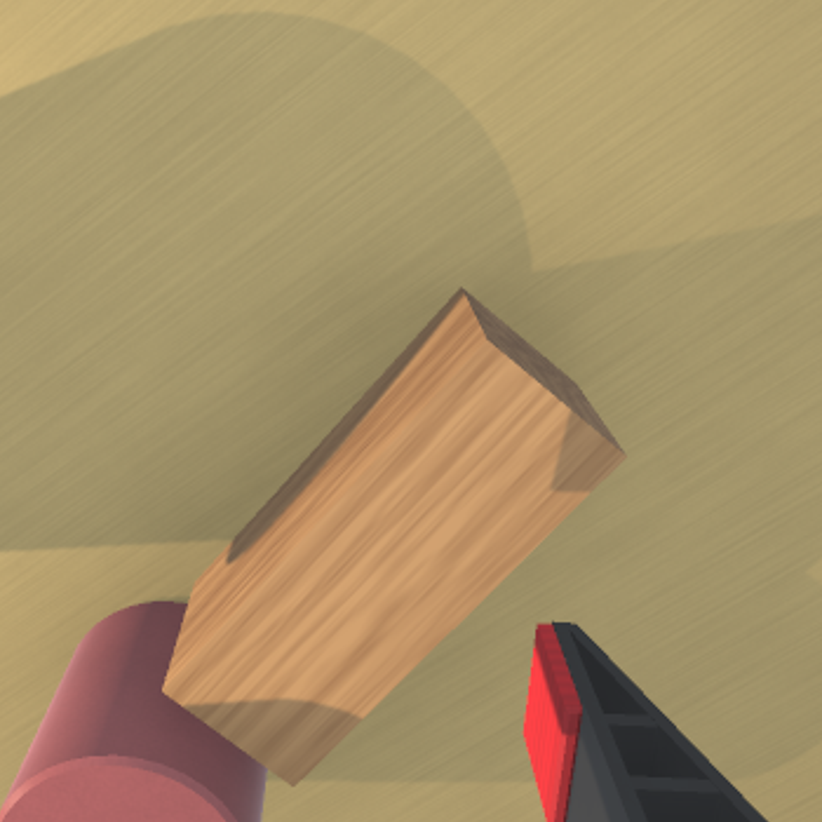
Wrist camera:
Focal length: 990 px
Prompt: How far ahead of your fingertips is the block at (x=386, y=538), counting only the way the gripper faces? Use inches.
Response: Approximately 1.4 inches.

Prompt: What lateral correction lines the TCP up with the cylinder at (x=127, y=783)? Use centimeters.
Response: Left: 1.9 centimeters.

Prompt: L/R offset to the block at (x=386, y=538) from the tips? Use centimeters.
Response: Right: 2.3 centimeters.

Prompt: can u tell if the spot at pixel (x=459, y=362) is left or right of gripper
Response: Right.

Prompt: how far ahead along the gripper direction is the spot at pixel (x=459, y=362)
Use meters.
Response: Approximately 0.040 meters.

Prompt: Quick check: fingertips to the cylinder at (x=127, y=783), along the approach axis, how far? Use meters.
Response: Approximately 0.022 meters.

